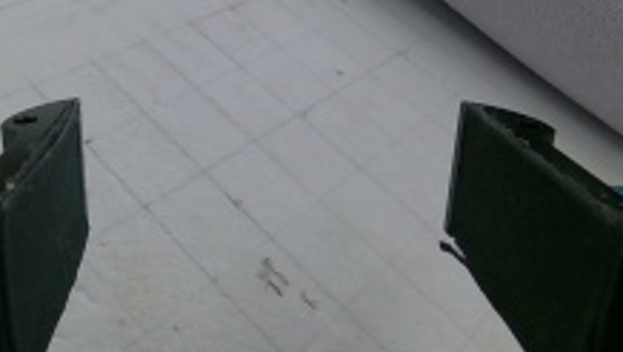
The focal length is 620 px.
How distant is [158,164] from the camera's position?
0.505ft

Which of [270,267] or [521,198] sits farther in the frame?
[270,267]

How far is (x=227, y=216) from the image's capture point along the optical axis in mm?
152

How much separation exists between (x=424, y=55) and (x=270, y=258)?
11.3 cm

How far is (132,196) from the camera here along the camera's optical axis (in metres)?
0.145

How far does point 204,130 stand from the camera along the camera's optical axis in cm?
16.7

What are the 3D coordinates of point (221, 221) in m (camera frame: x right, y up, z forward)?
(-0.022, -0.011, 0.150)

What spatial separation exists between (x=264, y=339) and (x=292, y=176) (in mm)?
48

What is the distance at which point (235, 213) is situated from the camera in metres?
0.153

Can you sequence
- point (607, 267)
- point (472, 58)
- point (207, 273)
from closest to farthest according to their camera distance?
1. point (607, 267)
2. point (207, 273)
3. point (472, 58)

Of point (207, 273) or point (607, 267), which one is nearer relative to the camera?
point (607, 267)

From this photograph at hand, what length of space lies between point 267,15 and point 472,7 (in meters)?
0.078

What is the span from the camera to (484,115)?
0.102 metres

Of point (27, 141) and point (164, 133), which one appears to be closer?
point (27, 141)

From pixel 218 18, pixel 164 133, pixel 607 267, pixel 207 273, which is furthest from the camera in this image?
pixel 218 18

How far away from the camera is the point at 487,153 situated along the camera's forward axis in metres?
0.100

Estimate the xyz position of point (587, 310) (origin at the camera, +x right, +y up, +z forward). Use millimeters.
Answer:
(31, -15, 78)

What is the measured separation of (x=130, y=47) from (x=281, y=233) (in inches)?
2.90

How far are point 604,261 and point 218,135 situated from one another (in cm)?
11.1

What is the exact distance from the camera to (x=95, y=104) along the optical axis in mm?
159

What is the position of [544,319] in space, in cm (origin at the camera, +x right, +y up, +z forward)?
(2.9, -1.8, 8.7)

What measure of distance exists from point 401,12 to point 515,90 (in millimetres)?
50

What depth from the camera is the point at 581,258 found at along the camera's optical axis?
0.259 feet
